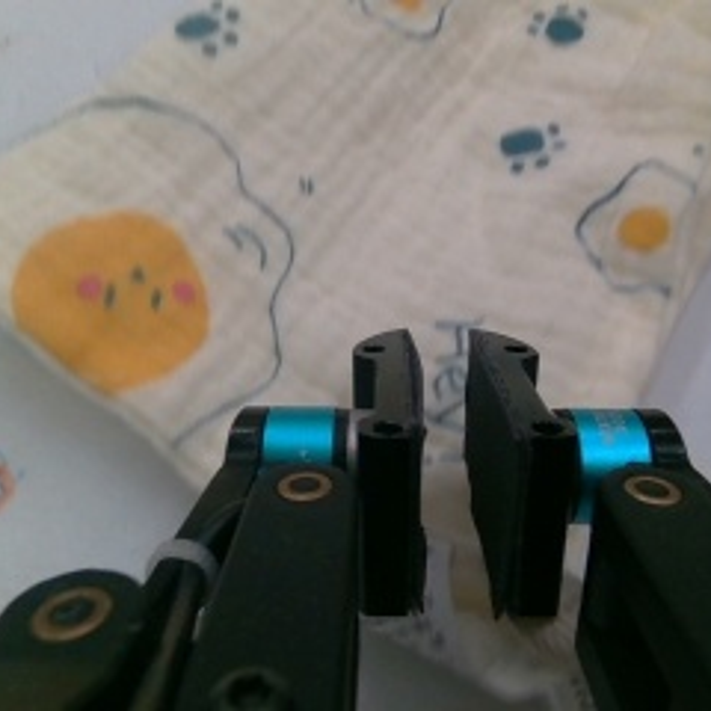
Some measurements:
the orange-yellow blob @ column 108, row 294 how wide 3.5 centimetres
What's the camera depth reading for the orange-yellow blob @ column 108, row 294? 12.9 centimetres
